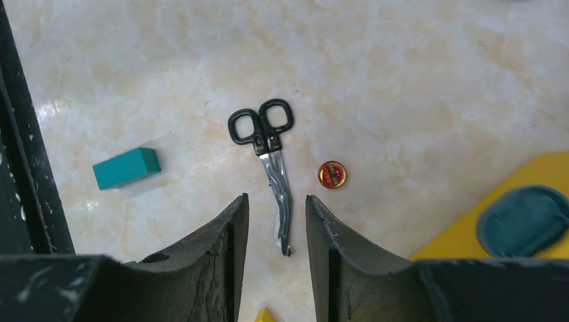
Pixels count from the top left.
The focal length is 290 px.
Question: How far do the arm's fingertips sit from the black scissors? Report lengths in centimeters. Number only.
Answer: 13.2

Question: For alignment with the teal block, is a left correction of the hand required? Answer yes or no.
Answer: yes

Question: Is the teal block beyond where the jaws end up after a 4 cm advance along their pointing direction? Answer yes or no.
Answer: yes

